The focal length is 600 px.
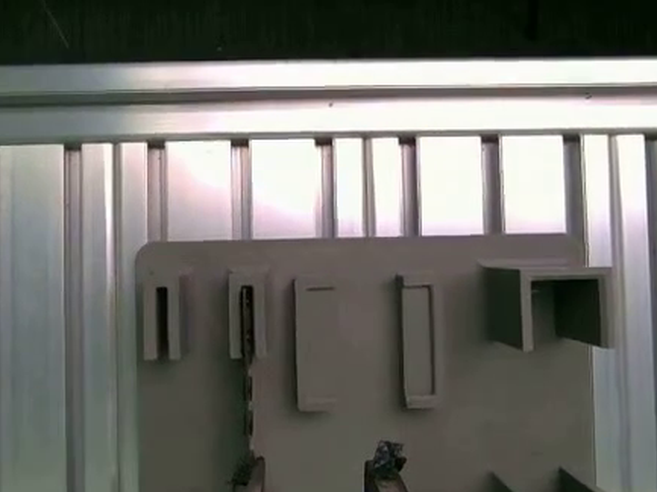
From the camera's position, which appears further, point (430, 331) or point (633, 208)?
point (633, 208)

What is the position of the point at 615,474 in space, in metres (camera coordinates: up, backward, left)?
(-0.107, -0.297, -0.135)

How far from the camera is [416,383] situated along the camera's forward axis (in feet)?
0.89

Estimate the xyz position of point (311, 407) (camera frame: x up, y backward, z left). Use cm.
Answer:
(-7.0, -26.4, 0.8)

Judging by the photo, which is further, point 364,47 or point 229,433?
point 364,47

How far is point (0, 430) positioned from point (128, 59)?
0.91m

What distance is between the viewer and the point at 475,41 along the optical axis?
3.662 ft

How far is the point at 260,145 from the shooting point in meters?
0.28

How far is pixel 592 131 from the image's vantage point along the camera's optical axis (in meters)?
0.30

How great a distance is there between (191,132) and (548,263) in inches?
6.99

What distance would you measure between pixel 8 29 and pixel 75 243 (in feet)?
3.16

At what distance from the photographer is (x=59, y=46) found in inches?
40.61

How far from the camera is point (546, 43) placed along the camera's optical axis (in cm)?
113.3

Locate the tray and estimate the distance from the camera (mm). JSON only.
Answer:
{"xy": [458, 418], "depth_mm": 283}

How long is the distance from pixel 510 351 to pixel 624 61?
150 mm

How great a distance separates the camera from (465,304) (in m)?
0.28

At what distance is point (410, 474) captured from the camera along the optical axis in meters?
0.28
